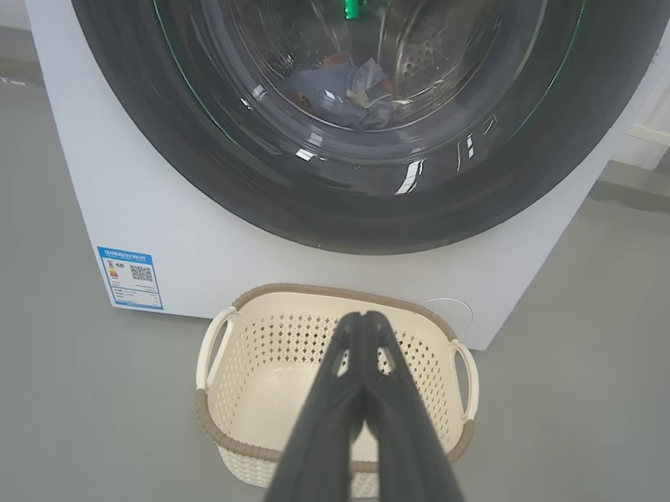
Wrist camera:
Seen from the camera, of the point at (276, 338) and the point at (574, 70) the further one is the point at (276, 338).
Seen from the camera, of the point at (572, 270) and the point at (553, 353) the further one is the point at (572, 270).
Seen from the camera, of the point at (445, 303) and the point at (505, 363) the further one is the point at (505, 363).
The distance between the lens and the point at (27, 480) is 43.3cm.
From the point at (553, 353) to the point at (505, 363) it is 12.2cm.
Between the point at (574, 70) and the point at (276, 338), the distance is 48.3cm.
